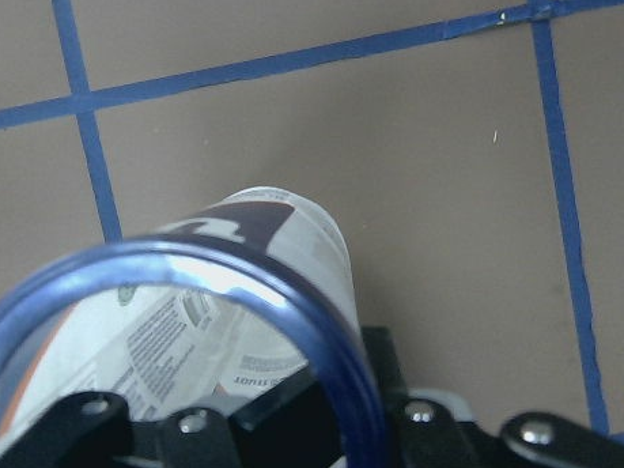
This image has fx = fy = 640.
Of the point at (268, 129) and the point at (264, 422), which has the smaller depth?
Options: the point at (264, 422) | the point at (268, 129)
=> the point at (264, 422)
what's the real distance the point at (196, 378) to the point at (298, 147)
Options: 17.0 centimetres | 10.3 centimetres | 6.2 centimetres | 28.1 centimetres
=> 17.0 centimetres
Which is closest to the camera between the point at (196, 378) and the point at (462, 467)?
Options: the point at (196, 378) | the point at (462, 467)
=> the point at (462, 467)
